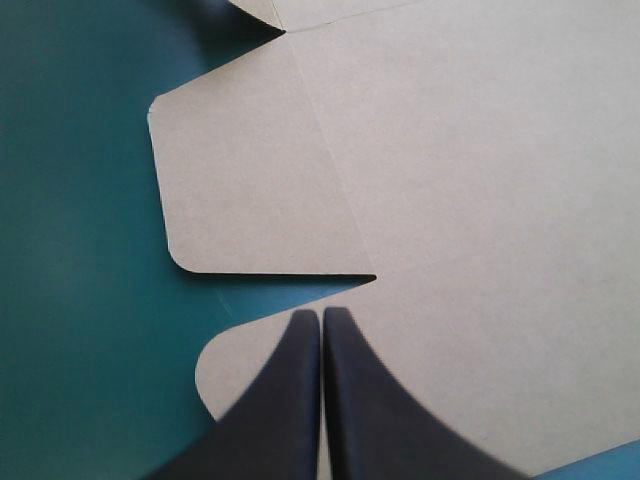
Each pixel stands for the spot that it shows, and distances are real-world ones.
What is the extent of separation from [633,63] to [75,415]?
0.355 m

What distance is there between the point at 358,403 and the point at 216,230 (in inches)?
7.84

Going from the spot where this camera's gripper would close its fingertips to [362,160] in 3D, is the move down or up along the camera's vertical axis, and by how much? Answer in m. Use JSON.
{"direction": "up", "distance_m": 0.063}

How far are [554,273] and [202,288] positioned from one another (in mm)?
174

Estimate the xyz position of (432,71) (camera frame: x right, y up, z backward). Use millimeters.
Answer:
(71, 88, -303)

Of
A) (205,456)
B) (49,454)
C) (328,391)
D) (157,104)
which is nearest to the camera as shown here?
(205,456)

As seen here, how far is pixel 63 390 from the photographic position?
235mm

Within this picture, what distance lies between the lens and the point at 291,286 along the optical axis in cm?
24.9

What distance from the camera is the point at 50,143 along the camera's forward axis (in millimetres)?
296

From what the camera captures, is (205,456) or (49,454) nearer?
(205,456)

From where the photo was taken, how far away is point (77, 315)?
0.821ft

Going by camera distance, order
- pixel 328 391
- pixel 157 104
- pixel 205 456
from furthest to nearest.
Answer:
1. pixel 157 104
2. pixel 328 391
3. pixel 205 456

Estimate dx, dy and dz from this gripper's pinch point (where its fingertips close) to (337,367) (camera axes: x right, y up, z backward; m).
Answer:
(0.002, 0.004, 0.032)

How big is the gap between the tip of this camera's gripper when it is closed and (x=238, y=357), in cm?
12.7

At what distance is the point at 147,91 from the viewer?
31.0cm

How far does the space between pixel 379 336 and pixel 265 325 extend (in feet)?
0.181

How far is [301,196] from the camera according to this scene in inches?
10.68

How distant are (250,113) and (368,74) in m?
0.077

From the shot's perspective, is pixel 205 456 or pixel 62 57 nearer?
pixel 205 456

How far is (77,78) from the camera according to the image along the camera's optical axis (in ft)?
1.040

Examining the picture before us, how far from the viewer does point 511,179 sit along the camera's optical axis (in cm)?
26.7

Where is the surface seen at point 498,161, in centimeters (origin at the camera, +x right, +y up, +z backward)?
(10.0, 3.0, -27.3)

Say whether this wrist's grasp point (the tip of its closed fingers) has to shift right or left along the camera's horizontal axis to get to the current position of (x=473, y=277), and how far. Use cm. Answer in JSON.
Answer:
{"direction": "right", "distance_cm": 7.6}

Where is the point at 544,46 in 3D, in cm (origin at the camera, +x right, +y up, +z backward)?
(13.9, 10.3, -30.5)

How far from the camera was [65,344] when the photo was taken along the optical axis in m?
0.244

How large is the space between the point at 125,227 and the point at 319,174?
11.0 centimetres
